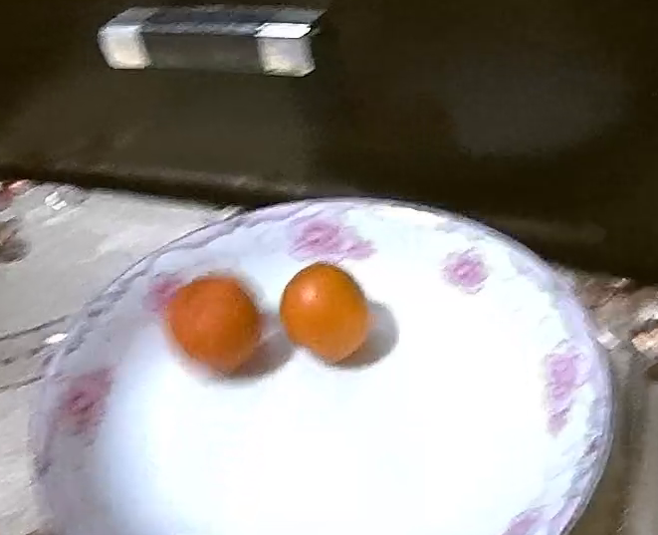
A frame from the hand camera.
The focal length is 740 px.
Operator: Is point (280,31) at less than 10cm from the camera? True or false?
Robot: False
Operator: I'm checking: point (157,21) further than 10cm from the camera? True or false?
Robot: True
Operator: is the camera less than 14cm away from point (221,240)
True or false?
Robot: False
Operator: What distance separates point (620,3) from the camera? Tell me briefly.
Robot: Close to 22.4cm.
Operator: Let me know the depth of point (469,351). Tell me briefly.
Robot: 25.3cm or so.
Operator: Could you estimate how far point (363,450) is from the camera? Tell me briefly.
Robot: About 23.2cm.
Operator: How far into the scene is point (607,329), counting from the camera? Answer in a sentence.
Robot: It's 26.7cm away.
